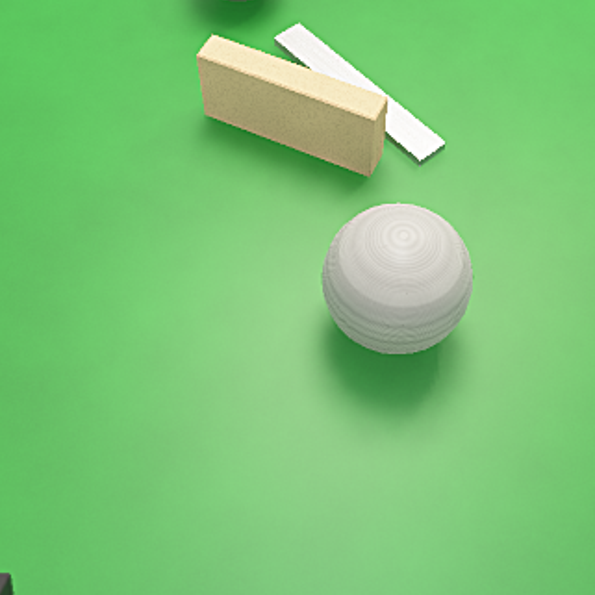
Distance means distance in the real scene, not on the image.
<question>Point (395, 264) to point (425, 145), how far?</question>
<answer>4.4 inches</answer>
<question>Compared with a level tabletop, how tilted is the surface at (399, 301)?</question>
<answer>49 degrees</answer>
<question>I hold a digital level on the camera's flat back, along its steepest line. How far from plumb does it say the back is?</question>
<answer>59 degrees</answer>
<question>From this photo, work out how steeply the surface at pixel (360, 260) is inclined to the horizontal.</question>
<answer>36 degrees</answer>
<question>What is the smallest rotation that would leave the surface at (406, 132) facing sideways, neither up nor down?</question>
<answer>89 degrees</answer>
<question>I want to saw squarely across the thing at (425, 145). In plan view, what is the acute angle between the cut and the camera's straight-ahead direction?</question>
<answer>50 degrees</answer>
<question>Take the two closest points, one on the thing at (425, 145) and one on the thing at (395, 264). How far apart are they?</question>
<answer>2.2 inches</answer>
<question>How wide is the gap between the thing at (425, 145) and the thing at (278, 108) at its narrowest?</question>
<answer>0.3 inches</answer>
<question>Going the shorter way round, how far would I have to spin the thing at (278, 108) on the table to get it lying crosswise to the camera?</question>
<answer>26 degrees</answer>
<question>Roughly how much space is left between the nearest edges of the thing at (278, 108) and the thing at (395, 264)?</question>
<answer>1.7 inches</answer>
